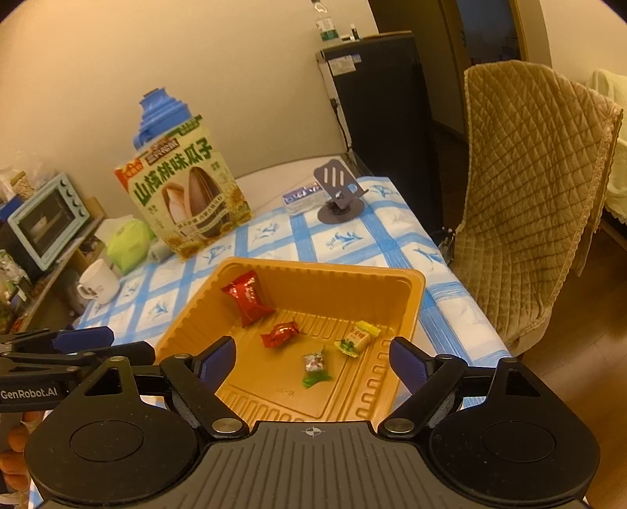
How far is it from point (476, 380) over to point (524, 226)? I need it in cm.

71.4 cm

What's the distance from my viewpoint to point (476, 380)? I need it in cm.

7.7 cm

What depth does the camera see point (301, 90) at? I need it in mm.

1015 mm

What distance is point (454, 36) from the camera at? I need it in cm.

160.2 cm

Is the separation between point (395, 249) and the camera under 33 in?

Yes

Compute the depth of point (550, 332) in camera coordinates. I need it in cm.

91.5 cm

